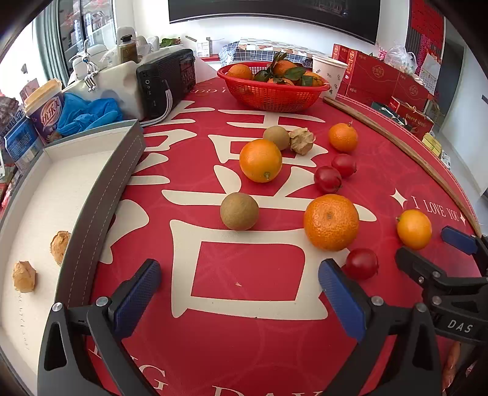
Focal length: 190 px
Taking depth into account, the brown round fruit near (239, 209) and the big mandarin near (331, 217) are 5.6 centimetres apart.
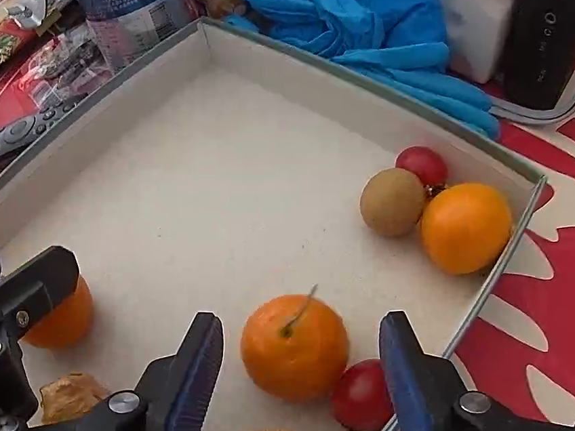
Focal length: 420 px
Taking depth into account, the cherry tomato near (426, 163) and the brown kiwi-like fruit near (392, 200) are 2.8 centimetres apart.
